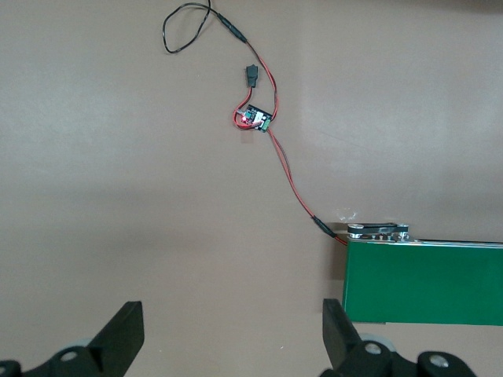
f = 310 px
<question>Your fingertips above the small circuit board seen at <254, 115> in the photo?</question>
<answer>No.</answer>
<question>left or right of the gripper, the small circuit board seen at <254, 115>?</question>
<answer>To line up with the small circuit board seen at <254, 115>, the gripper must shift right.</answer>
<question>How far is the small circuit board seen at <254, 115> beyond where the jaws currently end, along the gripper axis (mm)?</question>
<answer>Along where the gripper points, the separation between its tips and the small circuit board seen at <254, 115> is 411 mm.</answer>
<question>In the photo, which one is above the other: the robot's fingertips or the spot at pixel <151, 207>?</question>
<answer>The spot at pixel <151, 207> appears above the robot's fingertips in the photo.</answer>
